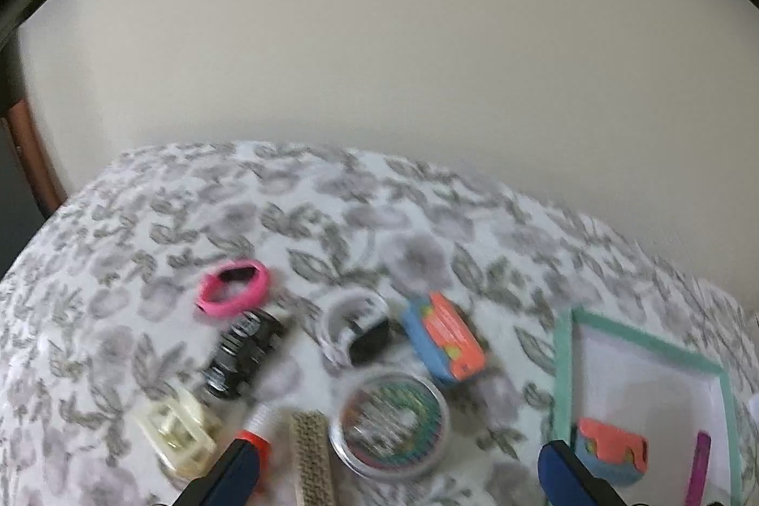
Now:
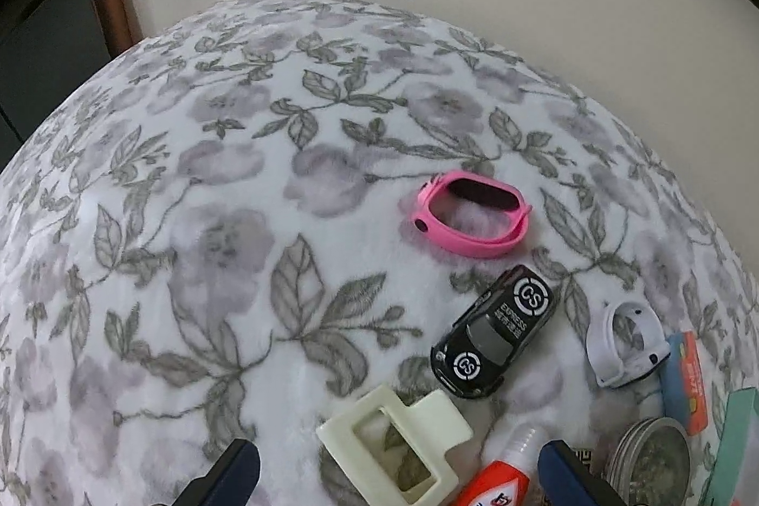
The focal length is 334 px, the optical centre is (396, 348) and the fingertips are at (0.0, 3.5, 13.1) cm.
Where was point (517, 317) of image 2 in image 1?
[236, 340]
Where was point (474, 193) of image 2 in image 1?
[237, 274]
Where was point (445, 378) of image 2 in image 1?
[209, 389]
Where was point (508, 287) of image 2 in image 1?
[232, 324]
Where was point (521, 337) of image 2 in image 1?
[245, 351]
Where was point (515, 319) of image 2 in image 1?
[235, 342]
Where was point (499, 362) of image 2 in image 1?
[234, 370]
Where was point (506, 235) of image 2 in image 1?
[251, 294]
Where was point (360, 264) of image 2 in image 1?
[173, 341]
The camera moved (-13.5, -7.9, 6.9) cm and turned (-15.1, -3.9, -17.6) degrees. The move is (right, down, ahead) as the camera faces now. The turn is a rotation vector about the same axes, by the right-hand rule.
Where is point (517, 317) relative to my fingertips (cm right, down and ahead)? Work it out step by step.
In image 1: (236, 340)
Lens distortion: too large to triangulate
Depth by eye ~ 13.8 cm
Right of the camera ~ 5.2 cm
Down from the camera ~ -1.3 cm
Offset = (right, down, depth) - fingertips = (5.2, -1.3, 13.8) - (0.0, 3.5, 13.1) = (5.2, -4.8, 0.7) cm
Would the fingertips close on that exact spot? no
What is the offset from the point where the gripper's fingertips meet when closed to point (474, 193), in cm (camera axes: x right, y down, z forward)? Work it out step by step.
In image 1: (237, 274)
Lens distortion: too large to triangulate
Depth by eye ~ 17.4 cm
Right of the camera ~ 4.5 cm
Down from the camera ~ -8.9 cm
Offset = (right, down, depth) - fingertips = (4.5, -8.9, 17.4) - (0.0, 3.5, 13.1) = (4.5, -12.4, 4.3) cm
Would the fingertips close on that exact spot? no
